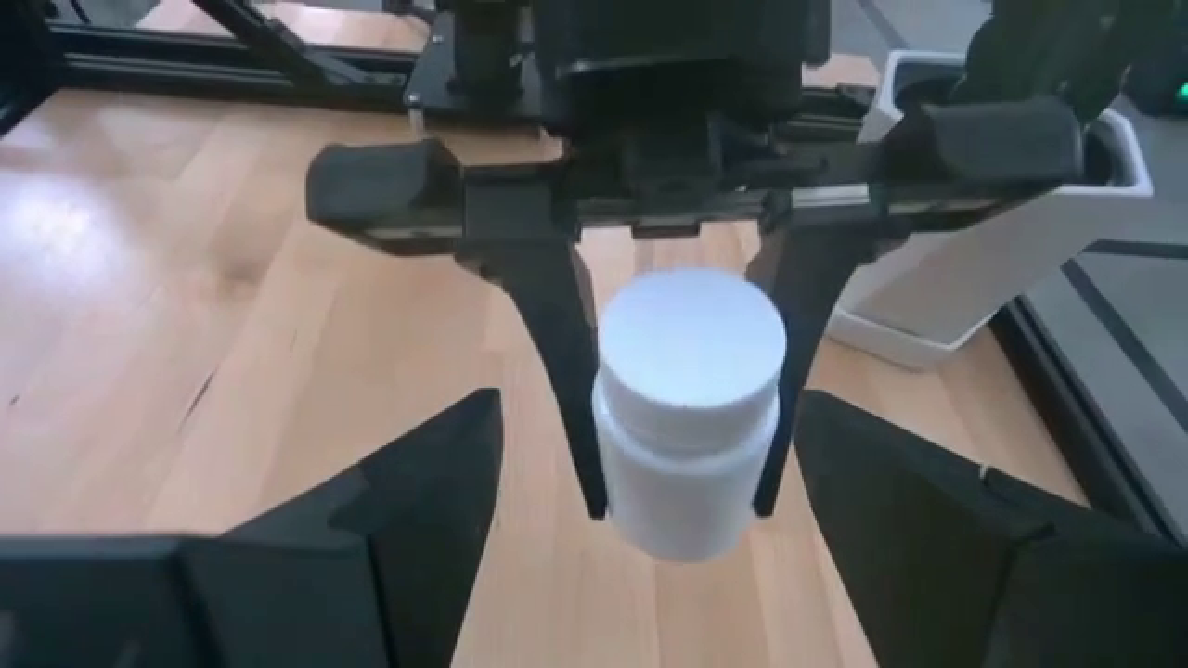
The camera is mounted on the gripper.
Tell me how wide the white cap is. (in centimeters) Roughly is fine. -> 3cm.
